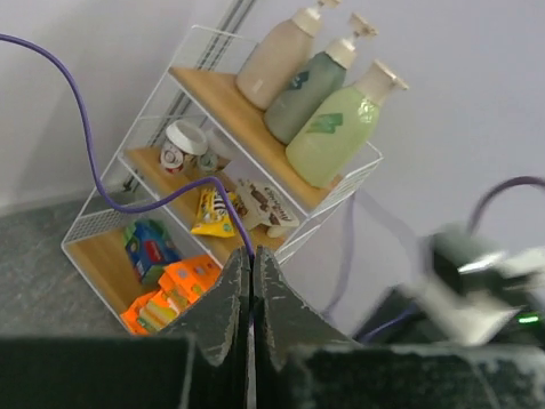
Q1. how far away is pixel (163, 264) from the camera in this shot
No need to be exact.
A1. 84 centimetres.

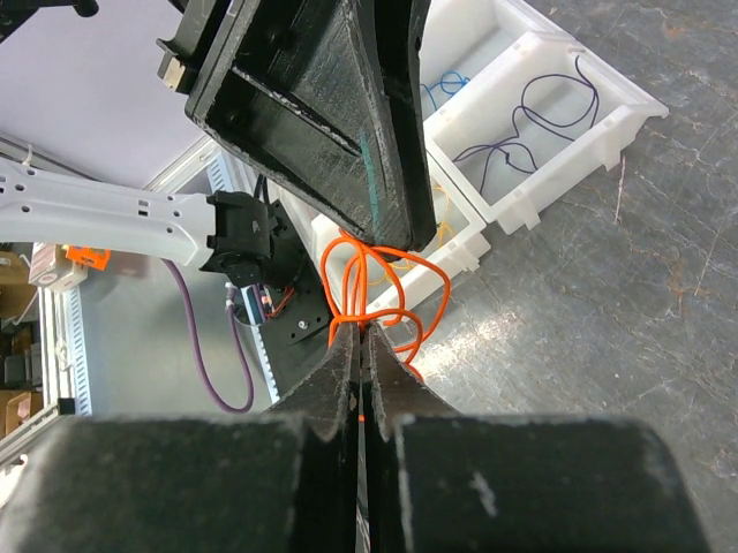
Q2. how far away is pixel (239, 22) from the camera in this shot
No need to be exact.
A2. 14 centimetres.

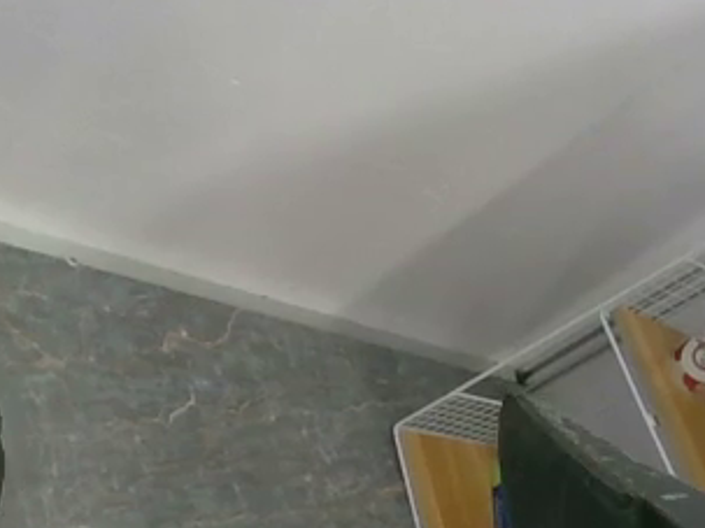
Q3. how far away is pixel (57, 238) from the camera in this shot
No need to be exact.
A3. 72 centimetres.

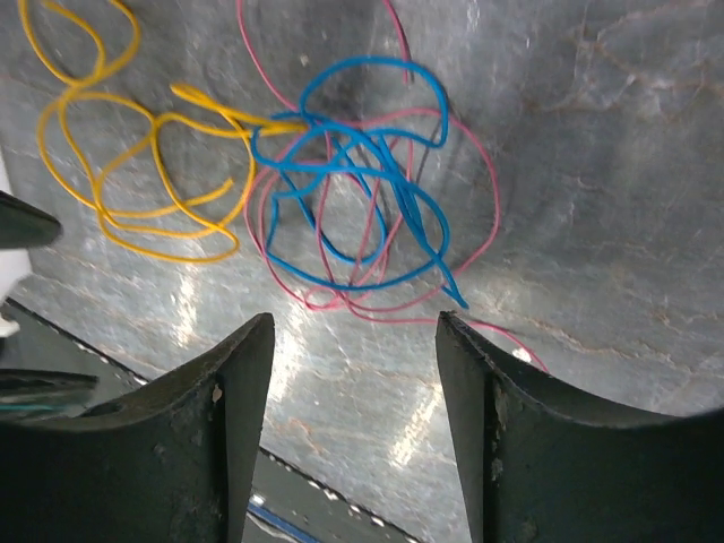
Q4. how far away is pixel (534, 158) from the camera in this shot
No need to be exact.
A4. 14 centimetres.

